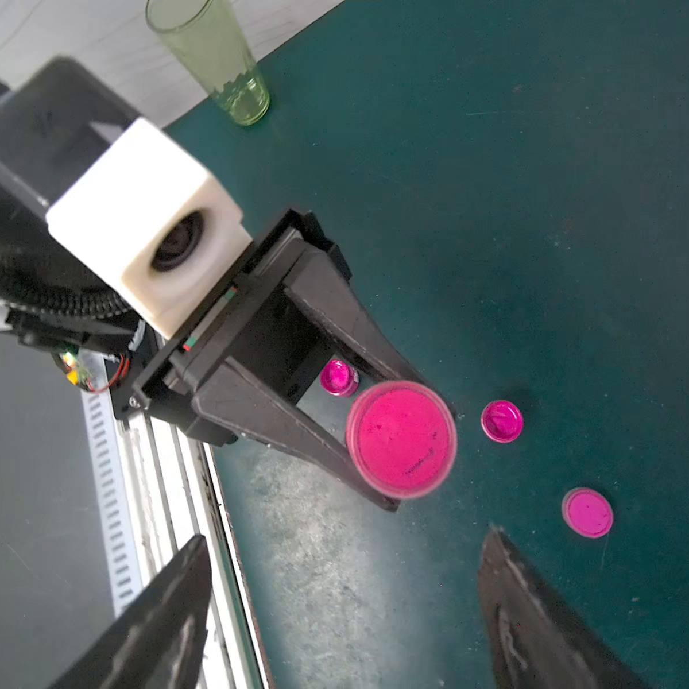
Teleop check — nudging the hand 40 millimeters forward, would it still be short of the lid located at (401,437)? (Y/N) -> N
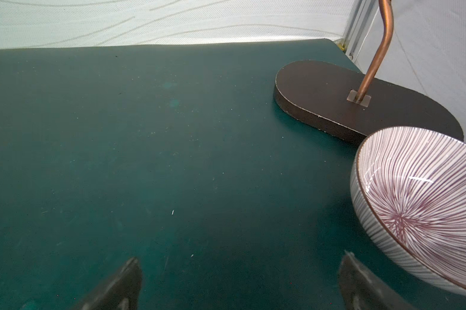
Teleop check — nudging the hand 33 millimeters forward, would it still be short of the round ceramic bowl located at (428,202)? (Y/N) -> Y
